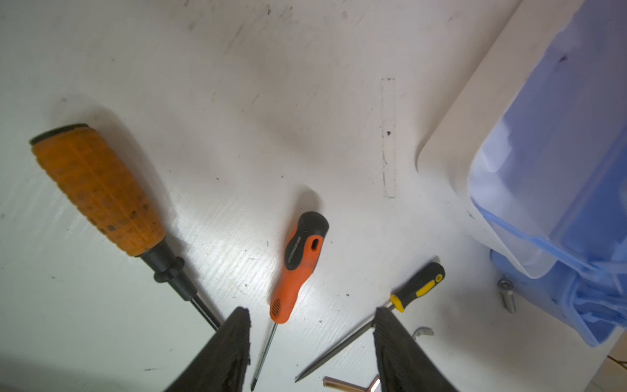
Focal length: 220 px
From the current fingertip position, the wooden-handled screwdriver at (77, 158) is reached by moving 10.6 cm to the left, 5.7 cm up and 3.6 cm forward.
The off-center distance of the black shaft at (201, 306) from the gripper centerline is 7.5 cm to the left.
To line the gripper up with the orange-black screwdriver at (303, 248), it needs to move 0.4 cm to the left.
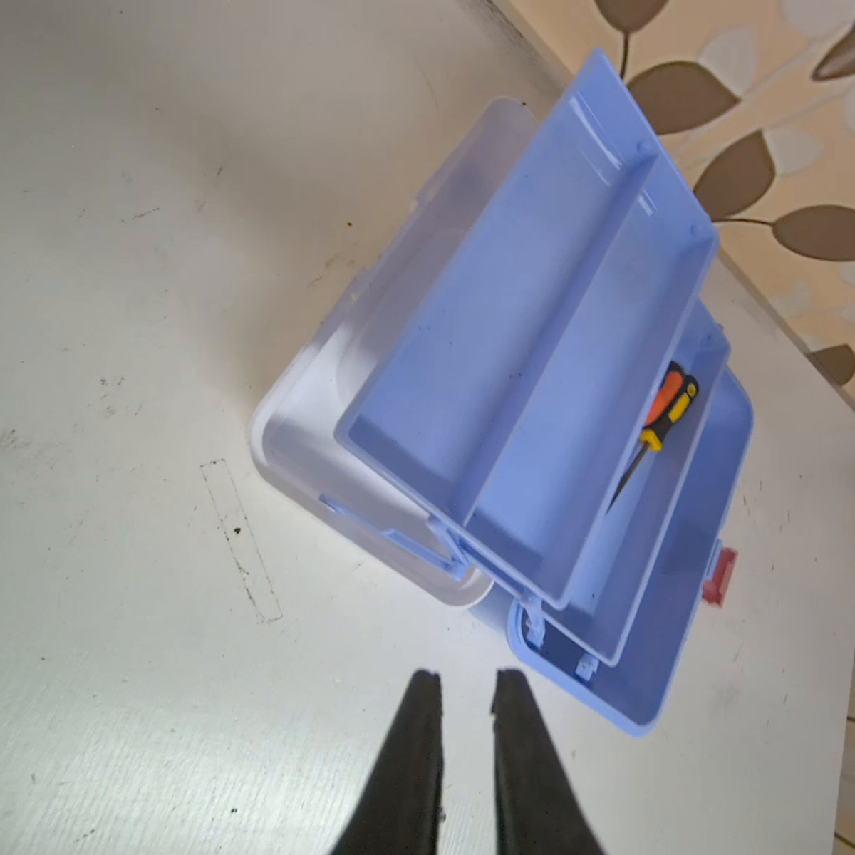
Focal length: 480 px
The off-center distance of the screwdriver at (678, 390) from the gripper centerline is 14.6 cm to the right.
